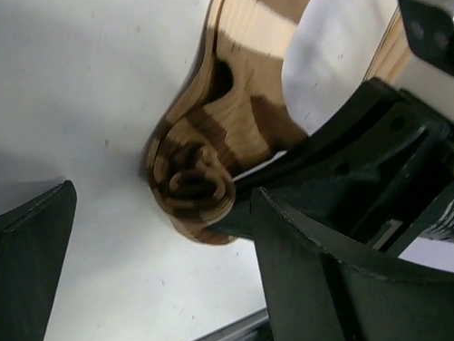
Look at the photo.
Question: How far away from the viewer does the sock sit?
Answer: I'd estimate 19.6 centimetres.

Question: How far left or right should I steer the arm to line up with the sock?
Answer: 3.4 centimetres to the right or so.

